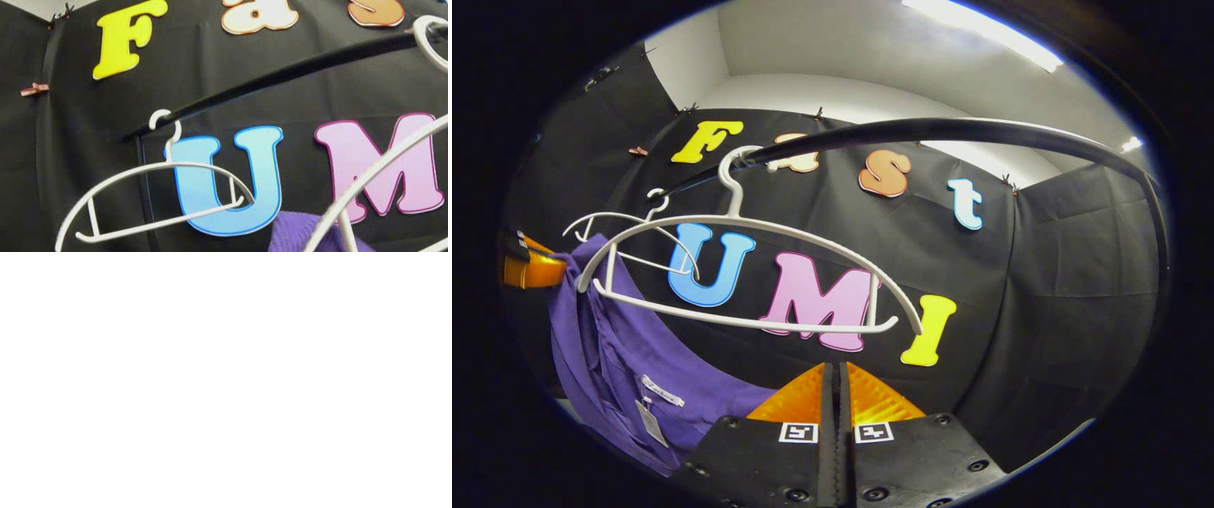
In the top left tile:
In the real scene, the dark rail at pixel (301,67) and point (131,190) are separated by 64.2 centimeters, point to point.
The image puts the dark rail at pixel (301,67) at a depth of 24.7 centimeters.
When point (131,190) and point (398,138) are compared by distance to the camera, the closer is point (398,138).
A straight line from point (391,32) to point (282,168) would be 57.6 centimeters long.
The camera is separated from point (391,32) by 68.1 centimeters.
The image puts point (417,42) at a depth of 16.1 centimeters.
